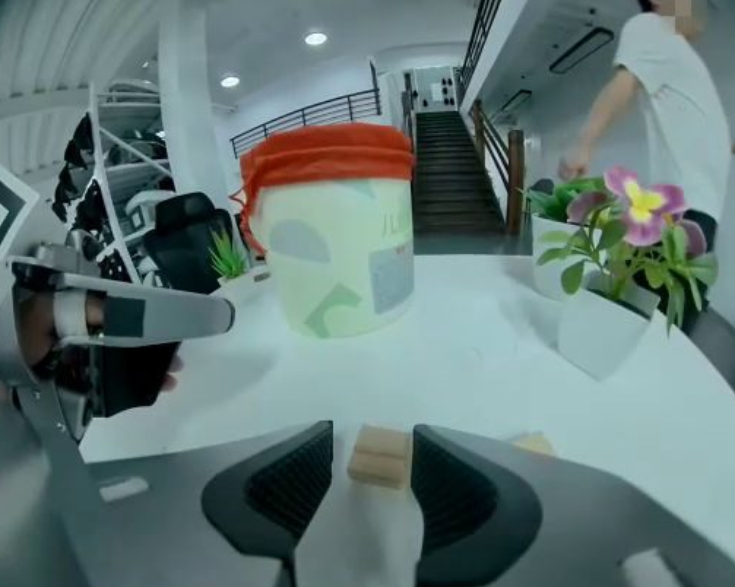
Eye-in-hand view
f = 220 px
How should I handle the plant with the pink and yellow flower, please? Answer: Please hold it gently by its white pot, keeping clear of the petals and leaves.
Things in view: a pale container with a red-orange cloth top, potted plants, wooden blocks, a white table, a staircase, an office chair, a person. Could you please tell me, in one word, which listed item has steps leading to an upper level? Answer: Staircase
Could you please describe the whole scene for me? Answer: A white table holds a pale cylindrical container with a red-orange drawstring top, some potted plants and small tan blocks, with gripper jaws in the foreground. Behind it are a dark staircase, a black office chair and metal shelving in a bright indoor space. A person in a white T-shirt stands on the right.
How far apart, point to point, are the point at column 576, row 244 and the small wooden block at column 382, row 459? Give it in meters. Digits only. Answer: 0.190
